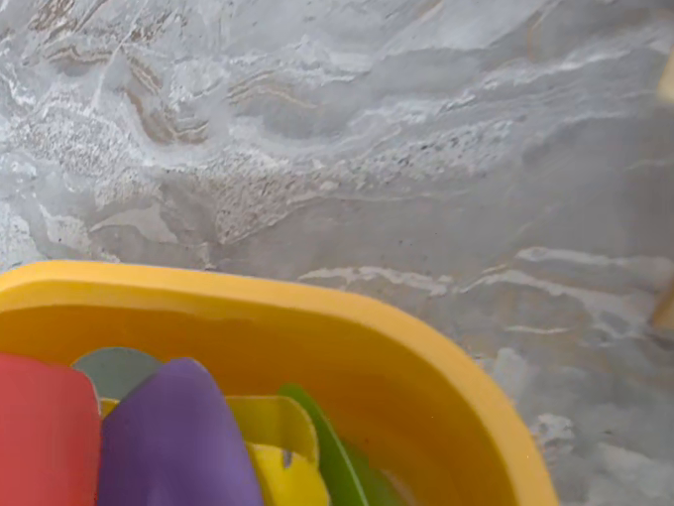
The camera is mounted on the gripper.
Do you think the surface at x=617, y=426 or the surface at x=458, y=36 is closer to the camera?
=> The surface at x=617, y=426.
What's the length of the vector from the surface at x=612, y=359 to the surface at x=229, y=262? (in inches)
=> Approximately 4 inches.
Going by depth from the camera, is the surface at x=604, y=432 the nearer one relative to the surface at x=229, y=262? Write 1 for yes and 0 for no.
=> 1
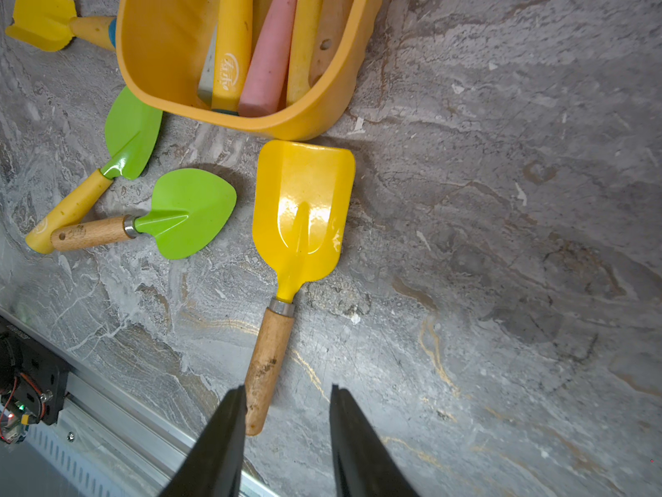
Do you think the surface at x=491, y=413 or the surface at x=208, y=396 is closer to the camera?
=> The surface at x=491, y=413.
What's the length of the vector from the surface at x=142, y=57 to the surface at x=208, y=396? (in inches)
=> Approximately 10 inches.
